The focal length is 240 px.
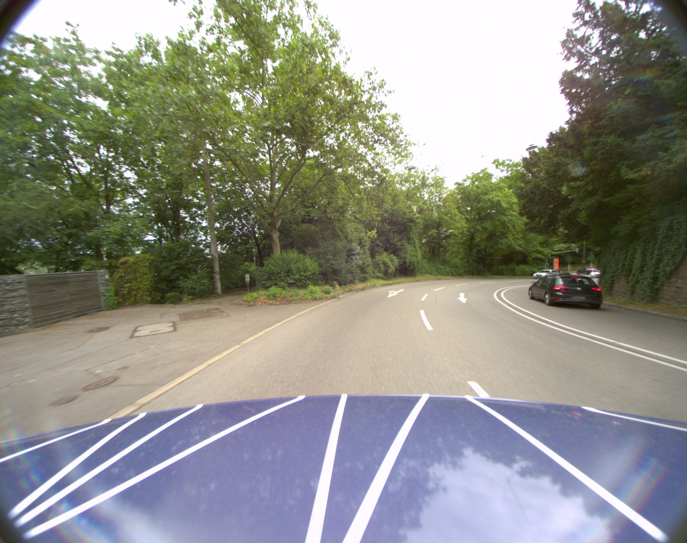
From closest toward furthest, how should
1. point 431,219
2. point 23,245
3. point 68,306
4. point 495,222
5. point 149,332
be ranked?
point 149,332
point 68,306
point 23,245
point 431,219
point 495,222

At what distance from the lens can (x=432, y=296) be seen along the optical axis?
1468cm

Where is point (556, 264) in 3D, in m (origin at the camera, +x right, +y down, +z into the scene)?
(62.47, -2.88, 71.23)

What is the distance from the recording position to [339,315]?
343 inches

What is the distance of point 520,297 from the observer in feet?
49.3

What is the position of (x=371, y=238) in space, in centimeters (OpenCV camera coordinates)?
(248, -328, 2199)

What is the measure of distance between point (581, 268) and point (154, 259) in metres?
97.4

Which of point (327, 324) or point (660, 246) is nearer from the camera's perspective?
point (327, 324)

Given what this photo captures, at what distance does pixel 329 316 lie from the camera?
845 centimetres

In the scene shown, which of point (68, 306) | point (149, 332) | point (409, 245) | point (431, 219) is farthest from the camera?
point (431, 219)

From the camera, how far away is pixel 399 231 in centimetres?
2491

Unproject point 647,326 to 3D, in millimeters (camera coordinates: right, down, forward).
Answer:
(9519, 1634, 7583)

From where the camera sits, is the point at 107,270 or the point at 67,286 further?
the point at 107,270

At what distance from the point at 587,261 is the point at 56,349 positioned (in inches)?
3955

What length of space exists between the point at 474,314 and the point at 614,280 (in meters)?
9.92

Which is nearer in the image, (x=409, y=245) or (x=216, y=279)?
(x=216, y=279)

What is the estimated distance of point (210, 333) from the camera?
6.60 metres

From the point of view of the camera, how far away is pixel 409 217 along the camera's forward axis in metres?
24.0

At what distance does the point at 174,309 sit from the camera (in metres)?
10.4

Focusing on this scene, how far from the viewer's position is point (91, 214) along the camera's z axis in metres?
11.1

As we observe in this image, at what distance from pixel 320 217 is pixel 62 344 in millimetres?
13625

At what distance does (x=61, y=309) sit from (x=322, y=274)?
34.7 ft

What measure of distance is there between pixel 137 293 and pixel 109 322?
3623 mm
